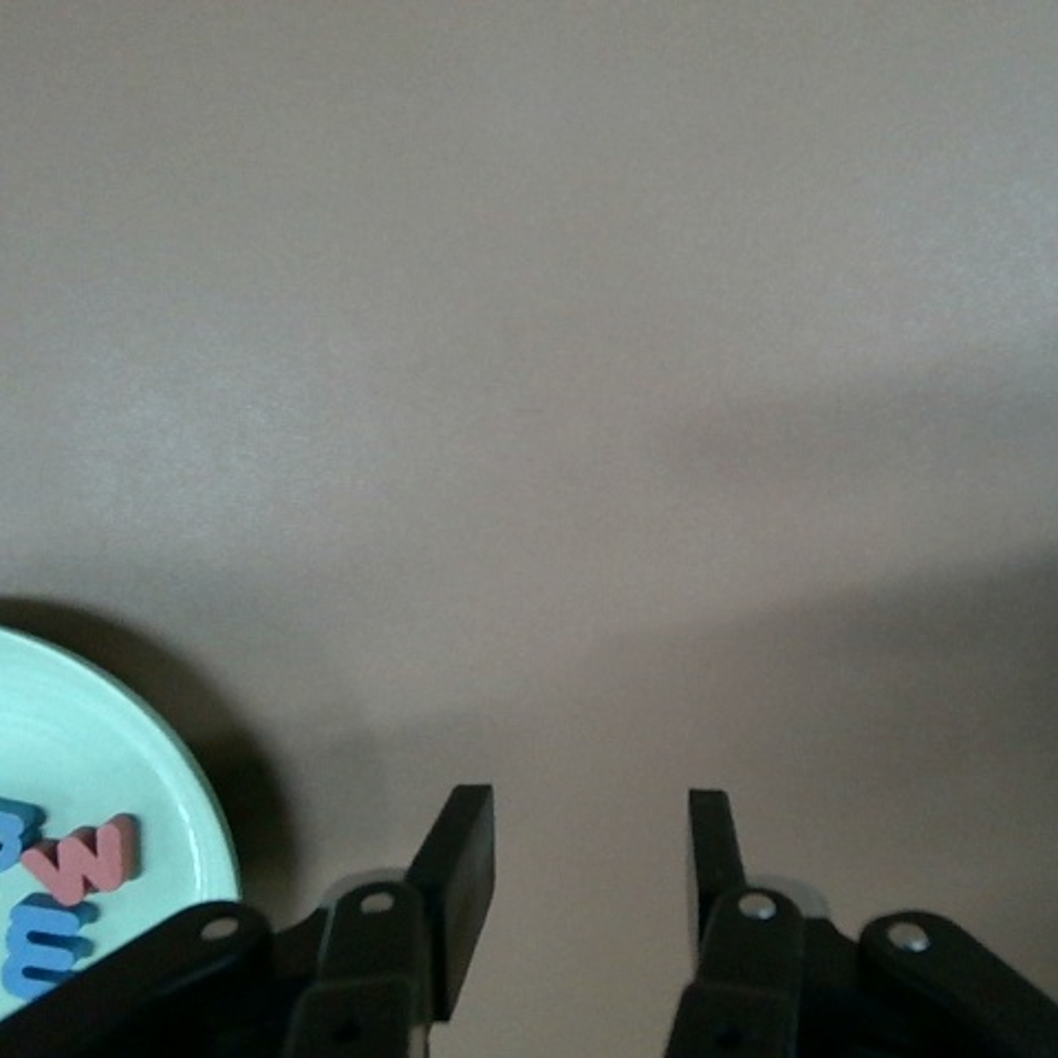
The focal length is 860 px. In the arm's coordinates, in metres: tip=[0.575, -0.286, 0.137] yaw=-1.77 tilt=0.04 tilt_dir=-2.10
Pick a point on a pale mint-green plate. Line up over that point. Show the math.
Pale mint-green plate: at (34, 726)
Going straight down, the gripper lands at: (598, 672)
Gap right in the picture ≈ -0.199 m
Gap up in the picture ≈ -0.014 m
Picture right, in the arm's axes = (cos(yaw), sin(yaw)) = (cos(-1.77), sin(-1.77)) = (-0.198, -0.980)
Picture up, in the arm's axes = (-sin(yaw), cos(yaw)) = (0.980, -0.198)
Move = gap right · picture right + gap up · picture up = -0.199 · (-0.198, -0.980) + (-0.014) · (0.980, -0.198) = (0.026, 0.198) m
Goal = tip + move = (0.575, -0.286) + (0.026, 0.198) = (0.601, -0.088) m
Length of the move = √(0.026² + 0.198²) = 0.200 m
Already lined up (within 0.02 m)? 0.200 ≥ 0.02, so no
